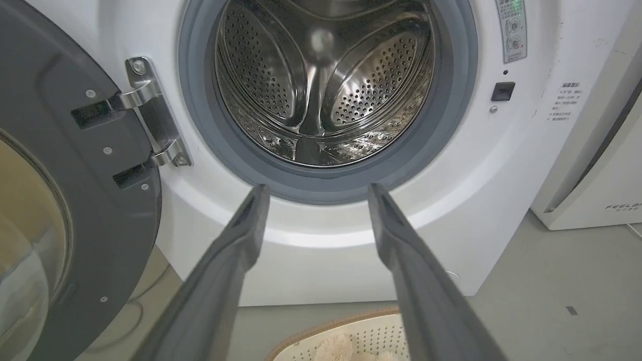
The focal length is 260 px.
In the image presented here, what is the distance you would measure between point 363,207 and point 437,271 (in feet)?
1.130

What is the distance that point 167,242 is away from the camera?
0.431 metres

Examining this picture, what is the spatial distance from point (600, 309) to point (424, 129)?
2.069 feet

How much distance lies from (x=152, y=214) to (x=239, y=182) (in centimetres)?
11.6

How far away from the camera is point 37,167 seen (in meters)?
0.224

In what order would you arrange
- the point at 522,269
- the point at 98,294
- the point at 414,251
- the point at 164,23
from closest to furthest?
the point at 414,251 → the point at 164,23 → the point at 98,294 → the point at 522,269

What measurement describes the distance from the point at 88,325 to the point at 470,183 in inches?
21.29

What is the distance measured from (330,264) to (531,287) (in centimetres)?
50.8

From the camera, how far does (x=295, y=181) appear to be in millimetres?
413

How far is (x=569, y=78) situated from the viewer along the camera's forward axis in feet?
0.862

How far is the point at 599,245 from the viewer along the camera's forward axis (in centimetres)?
64.8

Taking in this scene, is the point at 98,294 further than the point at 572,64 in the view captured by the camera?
Yes

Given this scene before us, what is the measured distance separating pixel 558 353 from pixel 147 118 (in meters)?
0.821

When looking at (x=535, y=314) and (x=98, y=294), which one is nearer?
(x=98, y=294)

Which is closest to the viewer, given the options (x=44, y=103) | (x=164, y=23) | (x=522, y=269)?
(x=44, y=103)

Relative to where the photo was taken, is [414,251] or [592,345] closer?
[414,251]

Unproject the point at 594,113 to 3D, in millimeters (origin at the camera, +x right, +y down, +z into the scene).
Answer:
(602, -148, 526)

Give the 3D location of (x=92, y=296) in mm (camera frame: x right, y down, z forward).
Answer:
(-276, 140, 299)

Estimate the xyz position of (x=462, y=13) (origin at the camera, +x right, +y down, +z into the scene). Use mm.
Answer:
(141, -166, 244)

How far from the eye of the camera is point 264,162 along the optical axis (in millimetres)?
419

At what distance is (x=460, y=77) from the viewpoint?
28.0 cm

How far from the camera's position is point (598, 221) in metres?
0.662

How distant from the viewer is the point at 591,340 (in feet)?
1.594
